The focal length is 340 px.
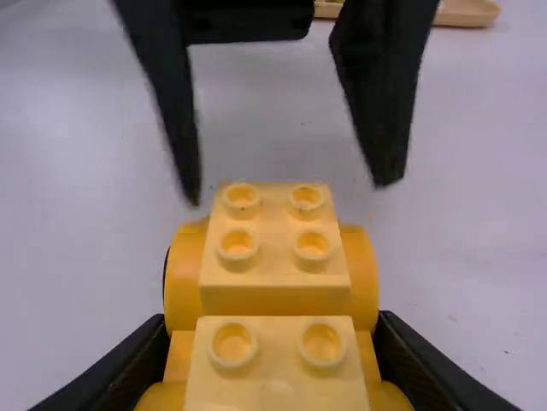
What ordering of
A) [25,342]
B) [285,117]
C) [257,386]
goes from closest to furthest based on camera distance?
1. [257,386]
2. [25,342]
3. [285,117]

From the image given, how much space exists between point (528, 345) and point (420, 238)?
50mm

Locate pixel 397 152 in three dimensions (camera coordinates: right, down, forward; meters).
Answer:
(0.037, -0.017, 0.101)

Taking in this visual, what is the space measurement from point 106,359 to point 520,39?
41.5cm

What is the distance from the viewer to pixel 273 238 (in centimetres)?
7.9

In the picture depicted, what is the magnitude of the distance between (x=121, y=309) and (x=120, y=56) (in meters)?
0.22

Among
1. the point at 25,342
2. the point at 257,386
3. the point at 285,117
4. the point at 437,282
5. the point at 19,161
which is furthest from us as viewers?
the point at 285,117

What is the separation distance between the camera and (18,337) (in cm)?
10.3

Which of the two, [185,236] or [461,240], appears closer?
[185,236]

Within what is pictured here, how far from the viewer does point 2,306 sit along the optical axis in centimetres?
11.0

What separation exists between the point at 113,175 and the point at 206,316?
0.11m

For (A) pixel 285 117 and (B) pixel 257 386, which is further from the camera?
(A) pixel 285 117

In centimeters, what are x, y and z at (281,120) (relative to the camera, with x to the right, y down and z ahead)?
(0.4, -5.3, 19.8)

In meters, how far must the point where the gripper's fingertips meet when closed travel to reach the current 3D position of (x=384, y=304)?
0.04

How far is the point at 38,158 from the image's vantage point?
0.17 metres

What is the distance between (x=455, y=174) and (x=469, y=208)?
2.4cm

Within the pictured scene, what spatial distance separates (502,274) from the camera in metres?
0.13

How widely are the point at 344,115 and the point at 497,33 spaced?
24.5 centimetres

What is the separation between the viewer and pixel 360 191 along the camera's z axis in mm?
157

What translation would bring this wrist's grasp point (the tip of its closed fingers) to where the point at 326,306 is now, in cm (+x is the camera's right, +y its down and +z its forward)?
(1.0, -1.4, -2.2)

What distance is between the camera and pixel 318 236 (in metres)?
0.08

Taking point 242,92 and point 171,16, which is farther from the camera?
point 242,92

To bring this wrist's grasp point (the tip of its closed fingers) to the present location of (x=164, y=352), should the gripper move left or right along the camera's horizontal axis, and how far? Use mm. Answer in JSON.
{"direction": "left", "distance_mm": 24}

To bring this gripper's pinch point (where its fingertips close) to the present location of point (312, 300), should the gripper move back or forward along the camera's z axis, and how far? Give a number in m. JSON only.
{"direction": "back", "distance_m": 0.023}

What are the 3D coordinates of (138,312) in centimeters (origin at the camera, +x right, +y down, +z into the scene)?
(-4.5, 3.4, 11.1)

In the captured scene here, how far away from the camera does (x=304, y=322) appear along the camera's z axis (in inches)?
2.65

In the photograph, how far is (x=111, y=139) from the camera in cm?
17.8
